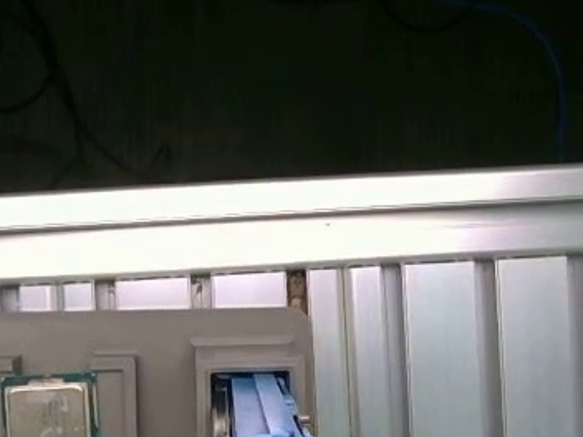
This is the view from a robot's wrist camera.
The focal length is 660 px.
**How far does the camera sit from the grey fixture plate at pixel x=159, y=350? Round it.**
roughly 26cm

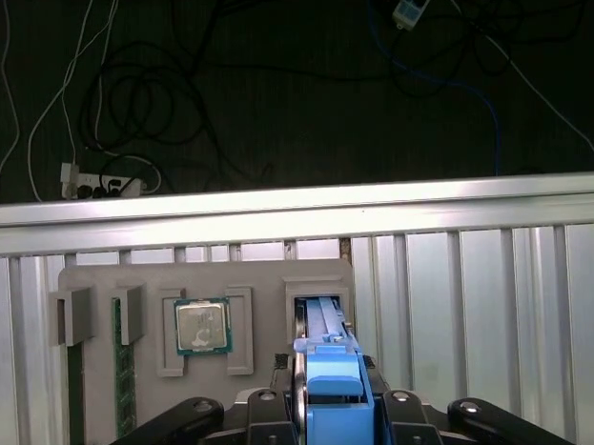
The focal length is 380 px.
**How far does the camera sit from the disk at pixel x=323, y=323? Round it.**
roughly 17cm

